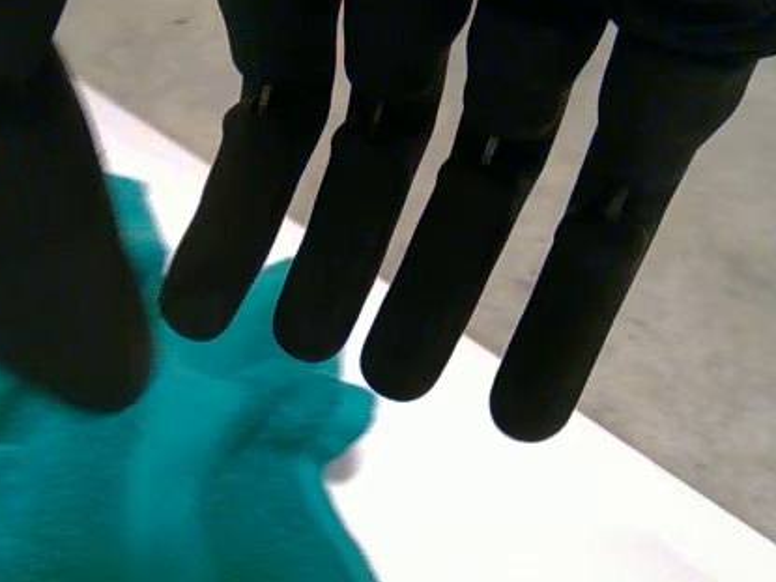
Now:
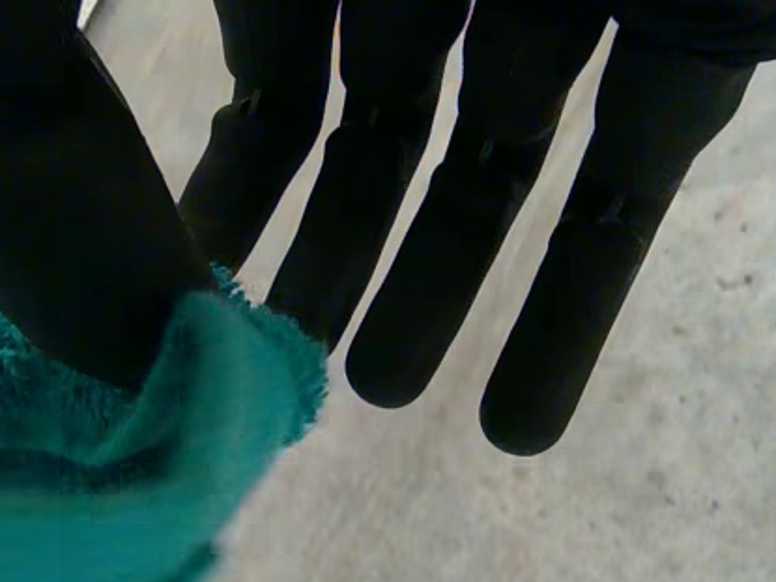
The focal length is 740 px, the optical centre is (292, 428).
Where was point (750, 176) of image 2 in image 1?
out of view
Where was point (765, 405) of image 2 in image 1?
out of view
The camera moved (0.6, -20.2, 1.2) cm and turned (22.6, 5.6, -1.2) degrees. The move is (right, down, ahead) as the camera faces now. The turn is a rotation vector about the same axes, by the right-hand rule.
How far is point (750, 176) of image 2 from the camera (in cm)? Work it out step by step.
Same point in image 1: out of view, so can't triangulate
Depth ≈ 58.6 cm
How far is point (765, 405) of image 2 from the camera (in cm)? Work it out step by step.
Same point in image 1: out of view, so can't triangulate
Depth ≈ 56.4 cm
